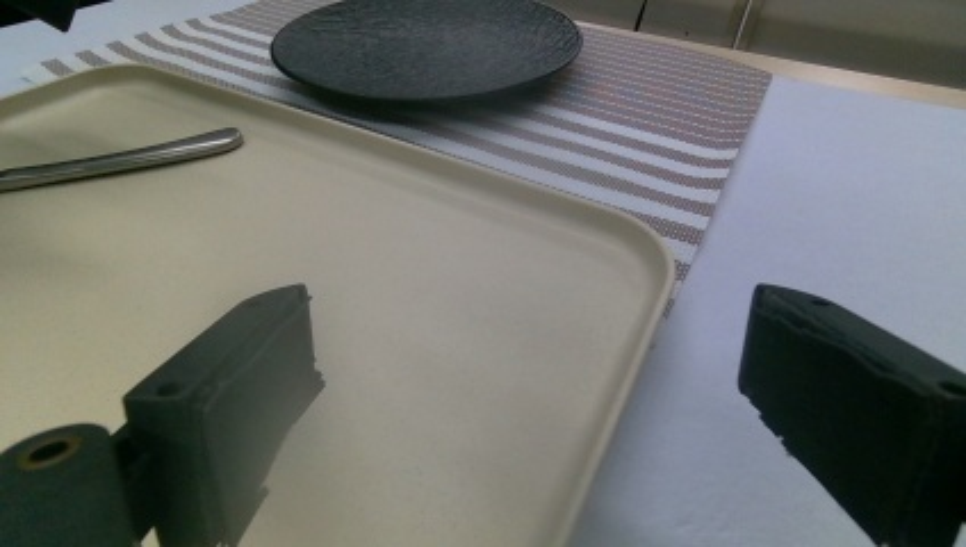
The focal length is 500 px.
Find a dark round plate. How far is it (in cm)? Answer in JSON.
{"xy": [388, 51], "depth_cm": 35.0}
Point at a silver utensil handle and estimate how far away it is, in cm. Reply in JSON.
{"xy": [213, 142], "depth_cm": 25.5}
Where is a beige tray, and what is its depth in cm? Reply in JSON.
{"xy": [488, 283], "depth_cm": 19.0}
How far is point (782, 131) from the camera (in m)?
0.280
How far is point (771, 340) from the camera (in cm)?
8.8
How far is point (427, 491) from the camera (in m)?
0.135
